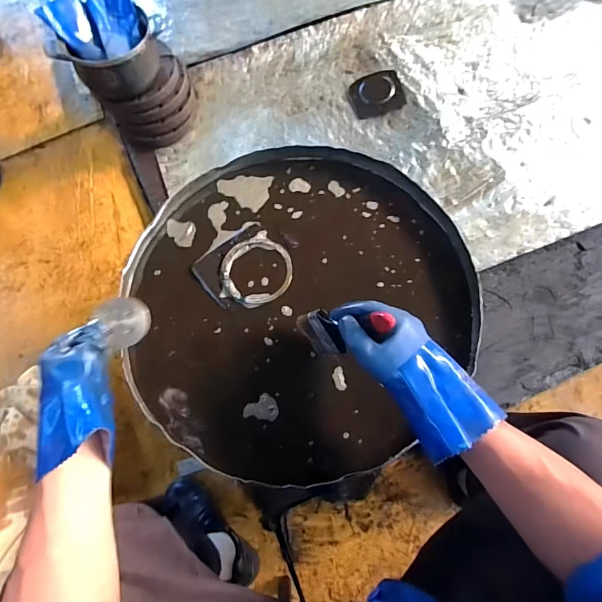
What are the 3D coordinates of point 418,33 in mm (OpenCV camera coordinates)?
(399, -900, 1365)

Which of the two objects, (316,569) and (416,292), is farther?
(316,569)

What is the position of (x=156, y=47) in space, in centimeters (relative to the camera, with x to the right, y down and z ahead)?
(-38.5, -67.4, 109.5)

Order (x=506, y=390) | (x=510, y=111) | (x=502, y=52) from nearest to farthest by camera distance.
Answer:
(x=506, y=390)
(x=510, y=111)
(x=502, y=52)

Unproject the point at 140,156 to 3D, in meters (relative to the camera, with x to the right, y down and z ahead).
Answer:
(-0.491, -0.439, 1.241)

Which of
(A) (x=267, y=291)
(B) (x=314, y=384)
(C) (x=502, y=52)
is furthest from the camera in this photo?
(C) (x=502, y=52)

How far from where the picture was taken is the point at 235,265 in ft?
2.198

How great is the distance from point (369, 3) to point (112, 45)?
911 mm

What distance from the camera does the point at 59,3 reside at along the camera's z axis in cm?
103.3

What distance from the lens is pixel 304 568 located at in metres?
0.838

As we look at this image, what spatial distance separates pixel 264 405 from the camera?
0.586m

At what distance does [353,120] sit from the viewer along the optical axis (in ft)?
4.136

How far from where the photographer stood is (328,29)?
4.451 feet

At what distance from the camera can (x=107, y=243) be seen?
3.867 feet

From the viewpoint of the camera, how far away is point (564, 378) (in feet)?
3.143

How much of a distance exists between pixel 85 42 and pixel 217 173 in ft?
2.203

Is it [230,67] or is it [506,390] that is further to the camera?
[230,67]

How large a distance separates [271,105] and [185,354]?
985mm

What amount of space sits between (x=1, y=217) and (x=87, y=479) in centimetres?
115.3

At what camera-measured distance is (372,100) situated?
127.4 cm

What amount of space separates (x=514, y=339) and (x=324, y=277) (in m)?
0.598

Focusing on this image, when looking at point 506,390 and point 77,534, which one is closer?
point 77,534

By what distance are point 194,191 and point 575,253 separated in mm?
991
